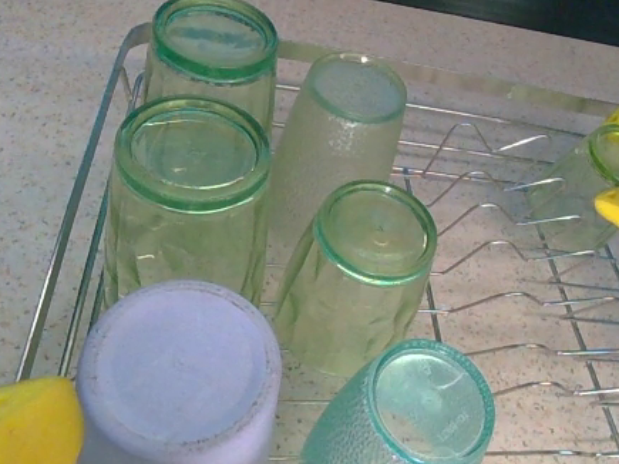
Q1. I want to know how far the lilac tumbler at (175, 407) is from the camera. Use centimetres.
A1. 15.9 centimeters

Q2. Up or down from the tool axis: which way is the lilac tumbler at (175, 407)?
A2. down

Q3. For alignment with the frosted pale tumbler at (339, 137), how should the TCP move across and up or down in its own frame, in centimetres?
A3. left by 0.9 centimeters, down by 3.0 centimeters

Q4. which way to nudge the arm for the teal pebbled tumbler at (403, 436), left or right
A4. right

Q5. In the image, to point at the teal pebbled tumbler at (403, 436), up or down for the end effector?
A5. down

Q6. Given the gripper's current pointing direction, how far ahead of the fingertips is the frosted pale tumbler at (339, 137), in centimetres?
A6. 21.5 centimeters

